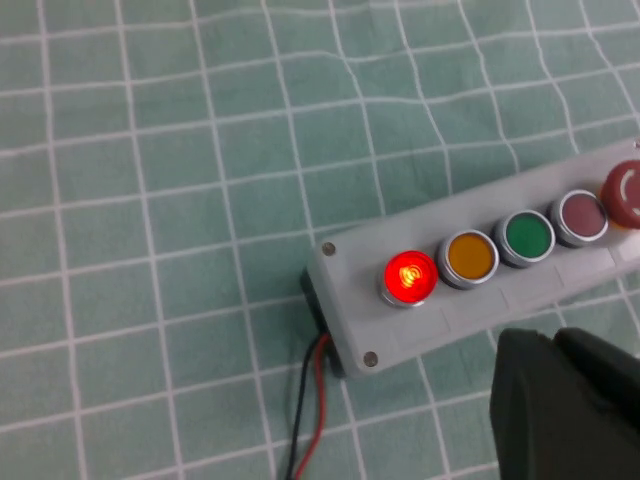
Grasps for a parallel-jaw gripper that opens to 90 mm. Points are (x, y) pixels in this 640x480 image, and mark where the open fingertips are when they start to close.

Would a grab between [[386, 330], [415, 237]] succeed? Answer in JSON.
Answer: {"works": true}

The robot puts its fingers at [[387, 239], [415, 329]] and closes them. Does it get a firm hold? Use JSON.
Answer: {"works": true}

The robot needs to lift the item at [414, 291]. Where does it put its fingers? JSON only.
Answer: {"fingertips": [[371, 246], [434, 320]]}

